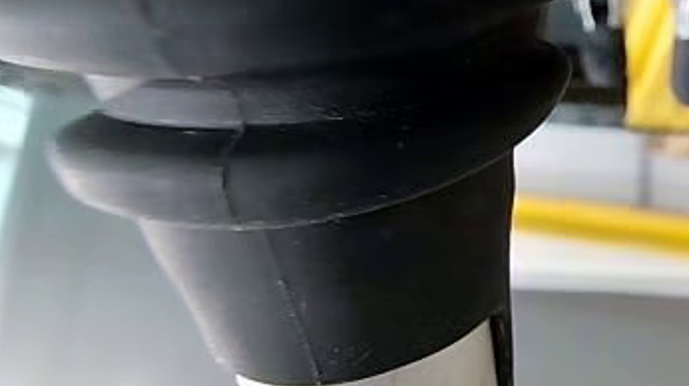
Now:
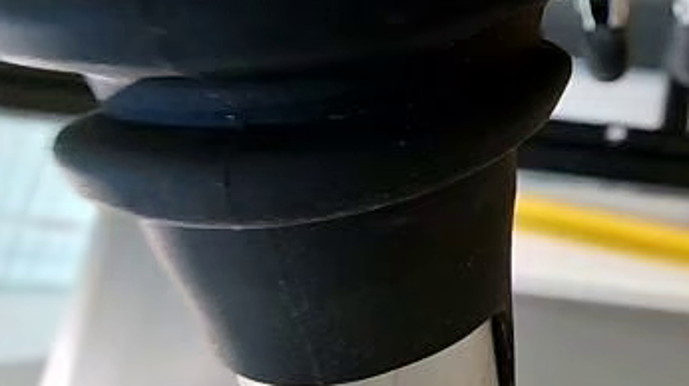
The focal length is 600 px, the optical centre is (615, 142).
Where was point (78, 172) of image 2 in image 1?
on the gripper
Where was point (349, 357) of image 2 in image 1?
on the gripper
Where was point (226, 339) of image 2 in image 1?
on the gripper
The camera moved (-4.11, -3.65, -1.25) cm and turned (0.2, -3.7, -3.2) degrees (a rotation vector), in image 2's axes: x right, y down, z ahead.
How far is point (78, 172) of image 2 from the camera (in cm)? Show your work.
In image 1: it moves with the camera, so can't triangulate
Depth ≈ 6.1 cm
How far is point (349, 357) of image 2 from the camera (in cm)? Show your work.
In image 1: it moves with the camera, so can't triangulate
Depth ≈ 7.5 cm
